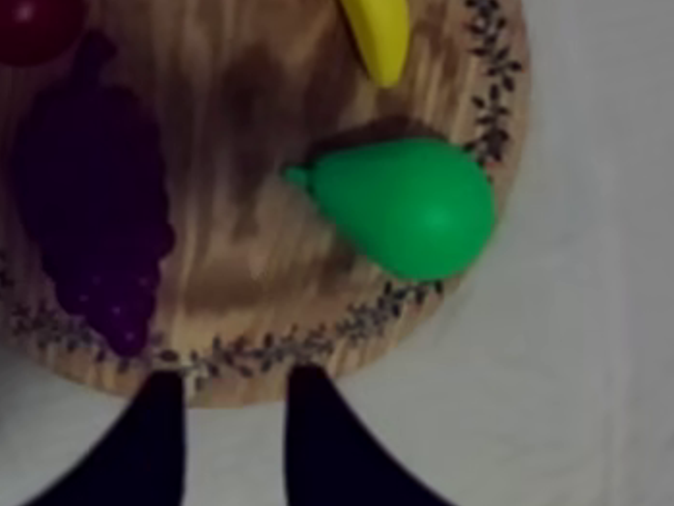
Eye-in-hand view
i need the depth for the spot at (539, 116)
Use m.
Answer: 0.349
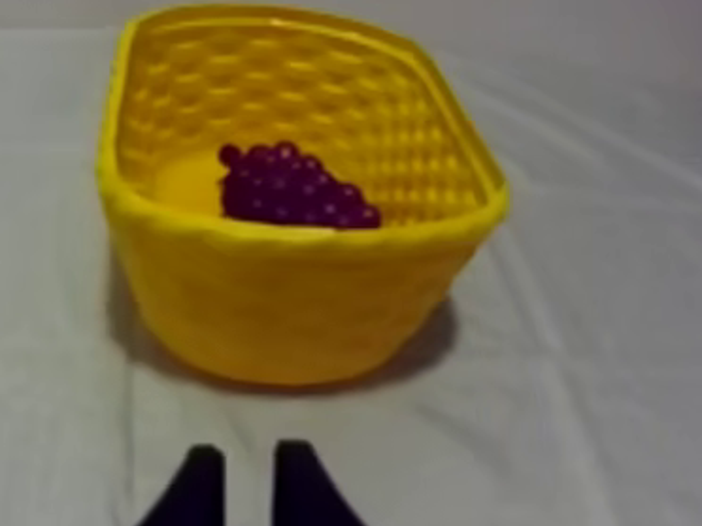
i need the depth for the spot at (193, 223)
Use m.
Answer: 0.251
